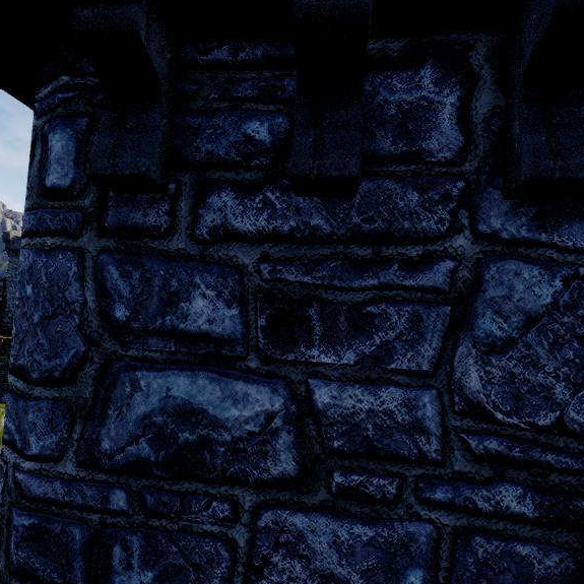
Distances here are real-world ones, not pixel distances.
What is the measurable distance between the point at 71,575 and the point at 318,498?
1.38 m

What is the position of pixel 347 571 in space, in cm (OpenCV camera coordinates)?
(27, 133, 151)

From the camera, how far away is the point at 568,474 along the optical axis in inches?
56.1

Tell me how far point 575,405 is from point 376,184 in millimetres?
1368

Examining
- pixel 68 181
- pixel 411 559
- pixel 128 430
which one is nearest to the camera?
pixel 411 559

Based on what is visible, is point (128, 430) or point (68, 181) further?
point (68, 181)

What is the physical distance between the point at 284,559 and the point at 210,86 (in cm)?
245

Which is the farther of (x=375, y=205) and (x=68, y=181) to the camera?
(x=68, y=181)

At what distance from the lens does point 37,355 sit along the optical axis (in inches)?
70.8

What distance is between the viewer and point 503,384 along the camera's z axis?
1486 mm

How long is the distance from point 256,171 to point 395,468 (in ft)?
5.34

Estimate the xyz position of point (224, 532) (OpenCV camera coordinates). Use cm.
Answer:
(-33, 120, 160)

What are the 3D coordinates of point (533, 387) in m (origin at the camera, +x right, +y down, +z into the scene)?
(1.11, 0.44, 1.47)

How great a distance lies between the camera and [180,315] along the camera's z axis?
5.61 ft

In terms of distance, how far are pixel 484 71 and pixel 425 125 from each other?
380mm

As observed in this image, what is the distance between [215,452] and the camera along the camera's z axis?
163 cm

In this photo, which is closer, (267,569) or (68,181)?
(267,569)

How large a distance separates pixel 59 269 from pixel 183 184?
84 cm

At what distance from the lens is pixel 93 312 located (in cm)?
177

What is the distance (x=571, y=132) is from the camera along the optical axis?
1.39 metres

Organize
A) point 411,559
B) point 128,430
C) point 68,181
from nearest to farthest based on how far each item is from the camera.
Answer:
point 411,559 < point 128,430 < point 68,181

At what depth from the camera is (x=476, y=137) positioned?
1.58 metres

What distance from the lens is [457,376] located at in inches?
59.6
